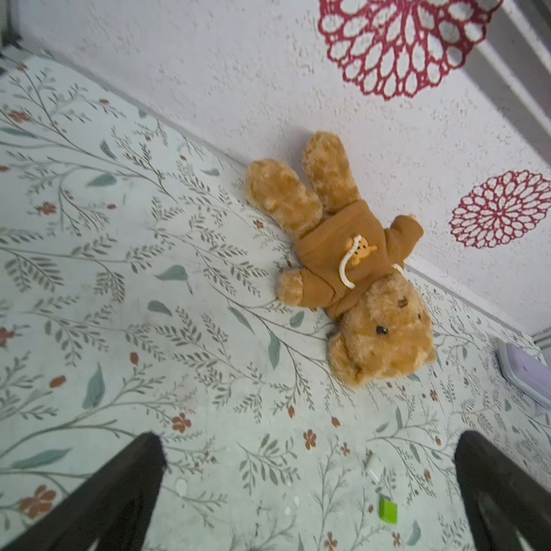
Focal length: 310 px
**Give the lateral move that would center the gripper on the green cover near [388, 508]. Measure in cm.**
right by 7.4 centimeters

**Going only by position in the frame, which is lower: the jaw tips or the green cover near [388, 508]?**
the green cover near [388, 508]

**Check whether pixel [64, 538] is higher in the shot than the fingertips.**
no

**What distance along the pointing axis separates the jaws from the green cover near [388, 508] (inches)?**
around 4.7 inches

